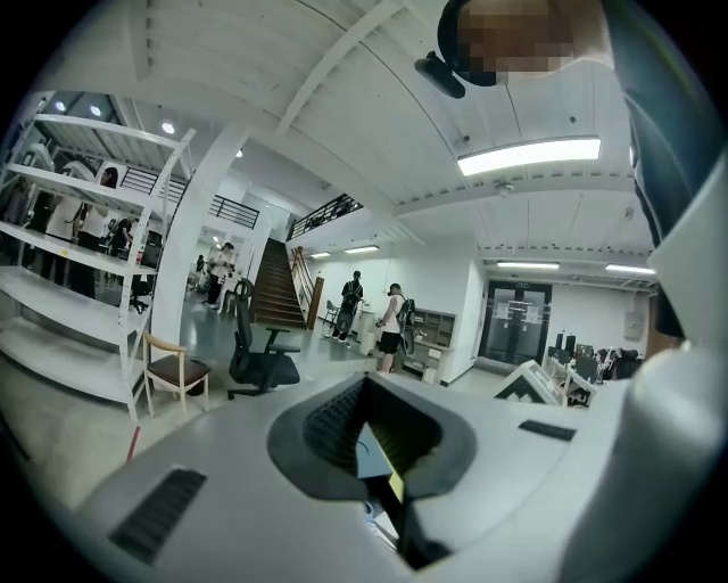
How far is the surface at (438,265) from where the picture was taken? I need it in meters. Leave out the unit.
3.136
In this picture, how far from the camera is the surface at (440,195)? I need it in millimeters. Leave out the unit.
2001
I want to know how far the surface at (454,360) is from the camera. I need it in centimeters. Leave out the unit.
263.5
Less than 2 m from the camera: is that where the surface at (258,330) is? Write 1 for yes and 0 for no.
0
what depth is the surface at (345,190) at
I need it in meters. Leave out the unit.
2.022
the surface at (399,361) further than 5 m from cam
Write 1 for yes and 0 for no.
0
